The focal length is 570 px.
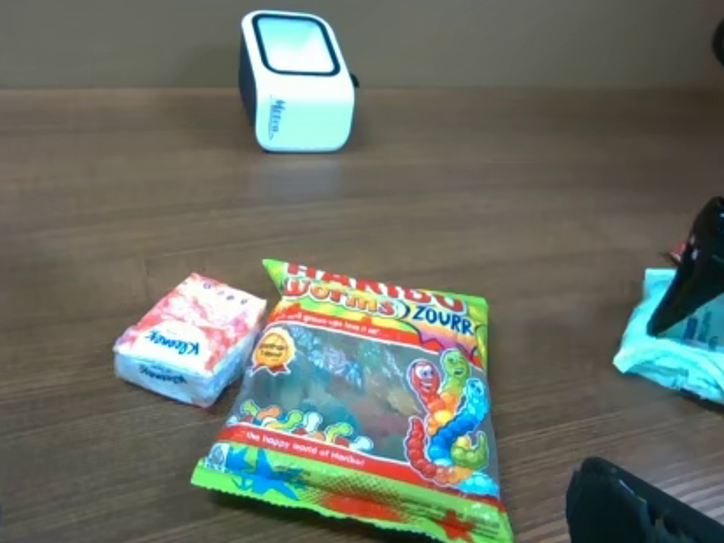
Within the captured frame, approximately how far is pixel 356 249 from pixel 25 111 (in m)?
0.330

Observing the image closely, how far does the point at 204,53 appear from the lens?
0.580m

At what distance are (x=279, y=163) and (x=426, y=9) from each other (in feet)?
0.994

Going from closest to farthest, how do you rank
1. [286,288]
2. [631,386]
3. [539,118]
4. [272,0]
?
1. [286,288]
2. [631,386]
3. [272,0]
4. [539,118]

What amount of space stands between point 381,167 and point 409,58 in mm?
237

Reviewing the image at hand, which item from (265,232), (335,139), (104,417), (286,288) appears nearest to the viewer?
(104,417)

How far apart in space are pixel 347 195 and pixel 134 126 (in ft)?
0.672

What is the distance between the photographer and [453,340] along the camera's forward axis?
312mm

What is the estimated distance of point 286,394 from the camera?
0.873 ft

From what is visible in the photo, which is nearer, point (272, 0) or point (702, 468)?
point (702, 468)

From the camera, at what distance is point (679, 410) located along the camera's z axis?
0.359 metres

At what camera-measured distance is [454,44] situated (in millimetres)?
714

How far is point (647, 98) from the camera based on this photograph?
853mm

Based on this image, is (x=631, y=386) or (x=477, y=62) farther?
(x=477, y=62)

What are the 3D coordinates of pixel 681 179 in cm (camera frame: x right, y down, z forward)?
(33.2, -9.6, 64.4)

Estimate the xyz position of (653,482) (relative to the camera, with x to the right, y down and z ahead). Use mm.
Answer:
(149, 110, 311)

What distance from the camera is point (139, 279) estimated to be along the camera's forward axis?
343 millimetres

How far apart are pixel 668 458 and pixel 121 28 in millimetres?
559

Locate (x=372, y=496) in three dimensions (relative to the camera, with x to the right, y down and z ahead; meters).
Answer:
(0.004, 0.096, 0.242)

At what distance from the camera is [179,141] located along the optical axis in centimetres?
49.0

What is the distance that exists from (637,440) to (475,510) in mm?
133

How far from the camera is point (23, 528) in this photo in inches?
8.39

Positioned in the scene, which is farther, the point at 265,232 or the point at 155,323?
the point at 265,232
